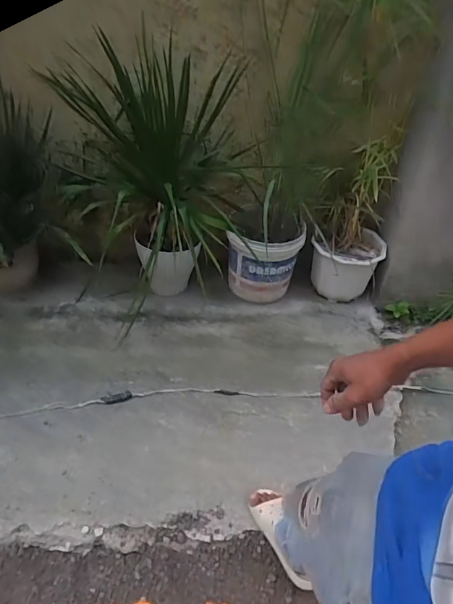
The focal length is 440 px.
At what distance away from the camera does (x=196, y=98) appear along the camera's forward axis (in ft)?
5.459

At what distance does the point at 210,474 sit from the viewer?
4.135 feet

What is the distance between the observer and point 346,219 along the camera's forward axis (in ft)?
5.700

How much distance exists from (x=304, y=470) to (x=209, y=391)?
0.402 metres

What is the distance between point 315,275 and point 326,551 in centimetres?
134.2

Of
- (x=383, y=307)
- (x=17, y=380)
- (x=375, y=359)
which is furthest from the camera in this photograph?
(x=383, y=307)

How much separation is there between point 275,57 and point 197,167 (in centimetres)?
45.6

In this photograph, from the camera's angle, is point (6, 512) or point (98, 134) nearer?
point (6, 512)

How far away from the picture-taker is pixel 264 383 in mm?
1543

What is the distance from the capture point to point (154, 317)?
173.1 centimetres

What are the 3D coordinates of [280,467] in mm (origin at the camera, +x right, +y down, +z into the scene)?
(159, 488, 1286)

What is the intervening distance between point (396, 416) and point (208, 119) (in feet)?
4.391

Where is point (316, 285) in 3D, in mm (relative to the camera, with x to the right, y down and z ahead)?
(393, -71, 1904)

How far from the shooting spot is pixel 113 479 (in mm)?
1231

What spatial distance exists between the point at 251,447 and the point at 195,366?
0.365 metres

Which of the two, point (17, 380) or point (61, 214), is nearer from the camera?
point (17, 380)

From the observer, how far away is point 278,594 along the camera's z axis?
3.513 feet

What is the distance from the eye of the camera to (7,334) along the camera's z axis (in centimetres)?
161.0

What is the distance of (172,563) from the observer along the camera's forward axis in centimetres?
111.6

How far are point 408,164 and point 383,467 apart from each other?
4.092 feet

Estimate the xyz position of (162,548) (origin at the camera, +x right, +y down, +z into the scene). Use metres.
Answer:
(-0.166, 0.637, 1.127)

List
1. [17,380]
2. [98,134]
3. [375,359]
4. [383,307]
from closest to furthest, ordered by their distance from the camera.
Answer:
[375,359], [17,380], [98,134], [383,307]

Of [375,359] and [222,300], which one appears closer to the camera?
[375,359]
